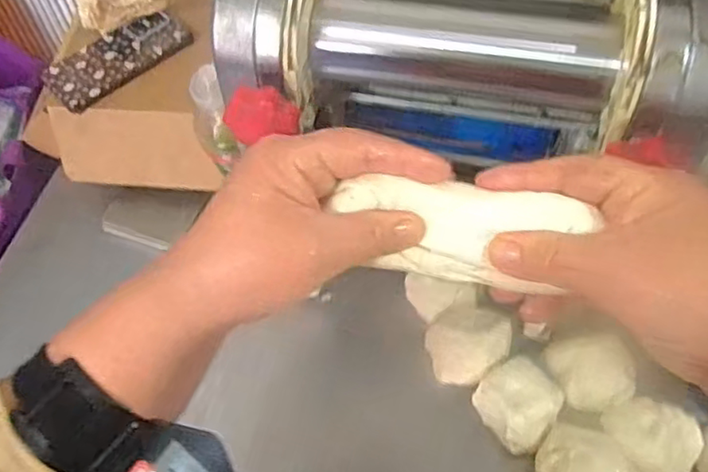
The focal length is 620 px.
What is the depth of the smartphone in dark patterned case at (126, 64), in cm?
71.7
